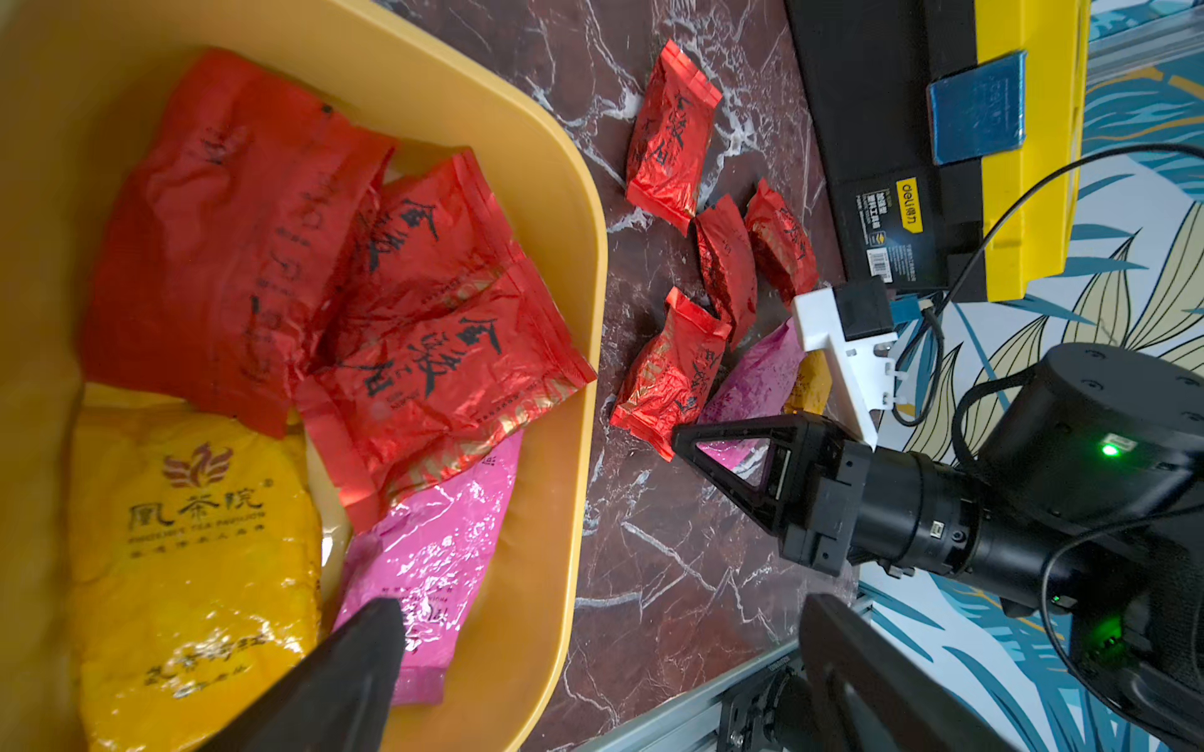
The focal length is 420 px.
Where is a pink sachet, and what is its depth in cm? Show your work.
Pixel: (420, 559)
Endpoints: (361, 534), (483, 577)
Size in pixels = √((483 − 361)² + (577 − 534)²) = 129 px
Real size ≈ 5.4 cm
Distance = focal length × real size / size in pixels = 420 × 5.4 / 129 = 17.6 cm
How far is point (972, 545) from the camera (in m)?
0.21
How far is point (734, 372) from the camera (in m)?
0.34
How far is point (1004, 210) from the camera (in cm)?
36.5
